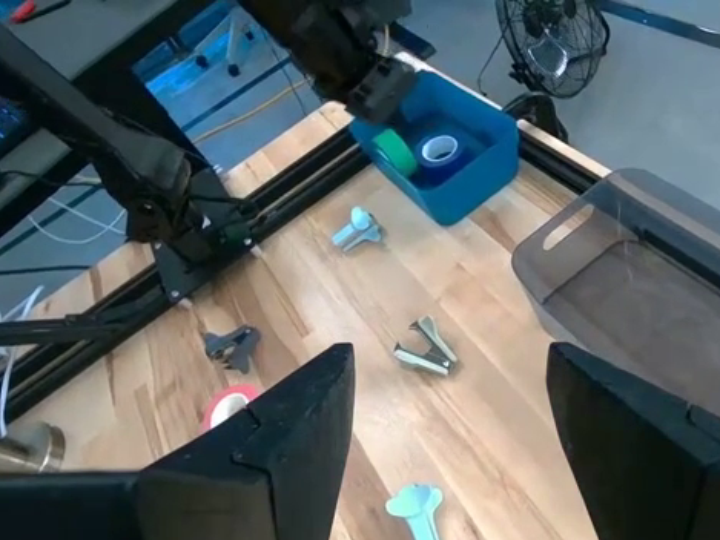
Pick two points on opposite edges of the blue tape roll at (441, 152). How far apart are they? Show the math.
True span: about 5.3 cm
Edges: (421, 166), (462, 145)
Span in pixels = sqrt((462 - 421)^2 + (166 - 145)^2) = 46 px
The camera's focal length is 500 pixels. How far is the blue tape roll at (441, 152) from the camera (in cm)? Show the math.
Distance from the camera = focal length * true span / span in pixels = 500 * 5.3 / 46 = 57.6 cm
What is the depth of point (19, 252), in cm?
260.5
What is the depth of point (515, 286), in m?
0.480
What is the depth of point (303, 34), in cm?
39.2
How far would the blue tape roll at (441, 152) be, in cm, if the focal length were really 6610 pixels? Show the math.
Distance from the camera = focal length * true span / span in pixels = 6610 * 5.3 / 46 = 761.6 cm
